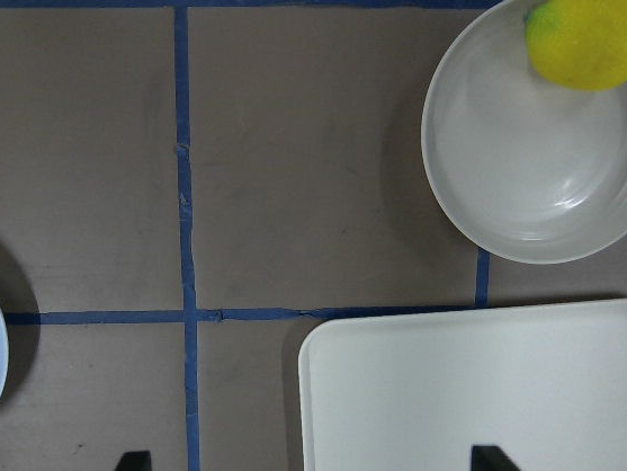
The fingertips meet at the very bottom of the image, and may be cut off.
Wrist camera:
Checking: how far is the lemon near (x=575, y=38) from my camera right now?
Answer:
34.6 cm
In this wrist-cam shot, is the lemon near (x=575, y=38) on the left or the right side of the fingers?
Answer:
Right
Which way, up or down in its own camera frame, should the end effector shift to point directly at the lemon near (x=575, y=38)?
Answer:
Up
